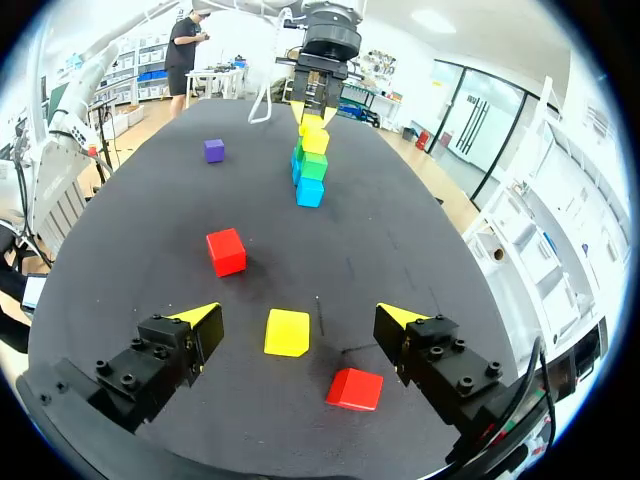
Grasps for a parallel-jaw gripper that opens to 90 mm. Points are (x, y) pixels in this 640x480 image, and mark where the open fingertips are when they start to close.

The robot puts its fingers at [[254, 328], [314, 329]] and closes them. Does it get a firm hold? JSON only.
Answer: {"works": true}

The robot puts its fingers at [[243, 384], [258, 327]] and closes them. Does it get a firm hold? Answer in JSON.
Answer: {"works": false, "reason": "finger_hits_object"}

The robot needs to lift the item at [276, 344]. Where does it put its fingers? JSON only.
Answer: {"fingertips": [[253, 333], [314, 340]]}

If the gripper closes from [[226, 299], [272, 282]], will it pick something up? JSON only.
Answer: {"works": false, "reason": "misses"}

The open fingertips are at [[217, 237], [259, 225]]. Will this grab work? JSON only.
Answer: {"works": false, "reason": "slips"}

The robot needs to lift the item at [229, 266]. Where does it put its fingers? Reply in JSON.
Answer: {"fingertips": [[202, 266], [250, 251]]}

